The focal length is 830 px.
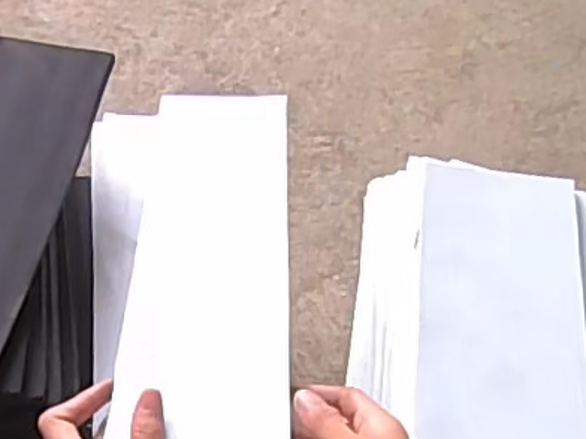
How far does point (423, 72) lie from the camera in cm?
86.9

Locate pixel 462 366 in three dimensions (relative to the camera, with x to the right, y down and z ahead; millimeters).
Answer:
(111, 97, 557)

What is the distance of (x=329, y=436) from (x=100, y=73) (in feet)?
1.165

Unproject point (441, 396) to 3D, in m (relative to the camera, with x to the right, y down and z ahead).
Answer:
(0.095, 0.114, 0.545)

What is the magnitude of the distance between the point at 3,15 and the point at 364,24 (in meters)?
0.381

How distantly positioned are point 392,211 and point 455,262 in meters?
0.081

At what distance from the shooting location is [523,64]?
2.910ft

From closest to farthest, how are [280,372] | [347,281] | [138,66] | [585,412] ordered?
1. [280,372]
2. [585,412]
3. [347,281]
4. [138,66]

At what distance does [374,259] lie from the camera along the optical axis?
670 millimetres

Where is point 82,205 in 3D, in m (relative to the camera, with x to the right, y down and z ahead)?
(-0.175, -0.012, 0.683)

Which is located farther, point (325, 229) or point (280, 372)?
point (325, 229)

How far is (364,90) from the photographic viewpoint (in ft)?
2.782

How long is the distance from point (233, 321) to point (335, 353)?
0.727ft

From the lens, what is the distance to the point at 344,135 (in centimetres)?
81.4

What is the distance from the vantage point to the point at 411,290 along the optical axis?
1.922ft

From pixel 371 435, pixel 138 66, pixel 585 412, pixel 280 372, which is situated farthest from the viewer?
pixel 138 66

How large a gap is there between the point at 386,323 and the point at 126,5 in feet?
1.545

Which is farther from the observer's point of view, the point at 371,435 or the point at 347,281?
the point at 347,281

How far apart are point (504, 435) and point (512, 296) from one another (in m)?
0.098

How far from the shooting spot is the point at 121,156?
2.262 feet

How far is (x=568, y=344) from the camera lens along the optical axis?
22.61 inches

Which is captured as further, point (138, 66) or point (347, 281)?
point (138, 66)

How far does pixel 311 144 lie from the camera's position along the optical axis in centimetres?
80.5
